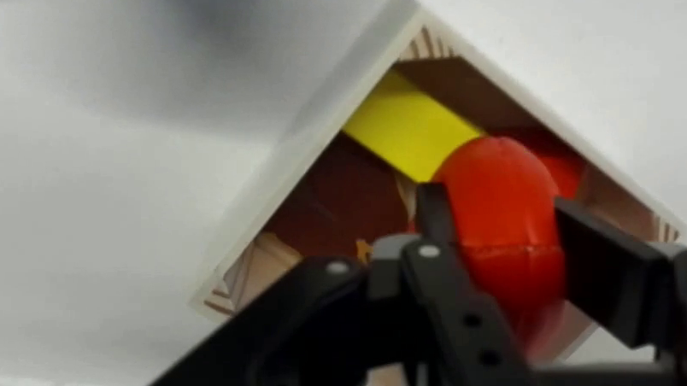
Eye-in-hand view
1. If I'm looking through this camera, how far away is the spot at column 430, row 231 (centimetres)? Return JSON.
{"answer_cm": 14.0}
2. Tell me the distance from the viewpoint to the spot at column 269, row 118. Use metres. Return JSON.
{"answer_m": 0.265}
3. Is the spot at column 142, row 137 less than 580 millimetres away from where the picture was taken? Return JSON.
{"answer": true}
